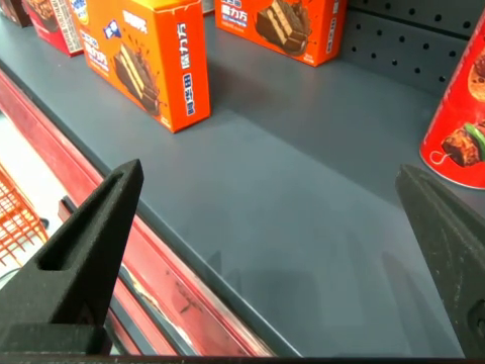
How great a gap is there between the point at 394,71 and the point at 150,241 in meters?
0.303

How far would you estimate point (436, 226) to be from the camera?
9.5 cm

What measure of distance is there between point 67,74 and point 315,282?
336 millimetres

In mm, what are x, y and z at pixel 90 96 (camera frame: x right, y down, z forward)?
(-150, -85, 326)

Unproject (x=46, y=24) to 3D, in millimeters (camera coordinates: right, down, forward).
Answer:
(-240, -192, 401)

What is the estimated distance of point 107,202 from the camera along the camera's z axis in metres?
0.099

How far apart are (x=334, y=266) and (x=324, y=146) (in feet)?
0.365

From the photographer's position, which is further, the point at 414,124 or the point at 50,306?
the point at 414,124

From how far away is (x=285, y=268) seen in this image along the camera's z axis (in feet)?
0.653

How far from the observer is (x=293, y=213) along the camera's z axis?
22.7 centimetres

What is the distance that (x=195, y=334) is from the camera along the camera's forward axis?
0.670 feet

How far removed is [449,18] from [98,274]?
344 mm

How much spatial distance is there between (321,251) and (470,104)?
0.136 meters

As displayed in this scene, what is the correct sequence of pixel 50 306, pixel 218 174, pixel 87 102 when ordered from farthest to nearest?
pixel 87 102, pixel 218 174, pixel 50 306

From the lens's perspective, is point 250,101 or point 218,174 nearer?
point 218,174

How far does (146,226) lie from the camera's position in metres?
0.215

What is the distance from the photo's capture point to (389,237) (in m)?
0.210

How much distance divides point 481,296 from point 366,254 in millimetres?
130

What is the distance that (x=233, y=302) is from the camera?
18.5cm

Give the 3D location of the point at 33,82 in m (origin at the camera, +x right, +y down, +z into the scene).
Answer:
(-0.222, -0.105, 0.349)

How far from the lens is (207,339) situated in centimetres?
19.7

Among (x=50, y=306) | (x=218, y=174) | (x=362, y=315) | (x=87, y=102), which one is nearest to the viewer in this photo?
(x=50, y=306)

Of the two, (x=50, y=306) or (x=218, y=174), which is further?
(x=218, y=174)
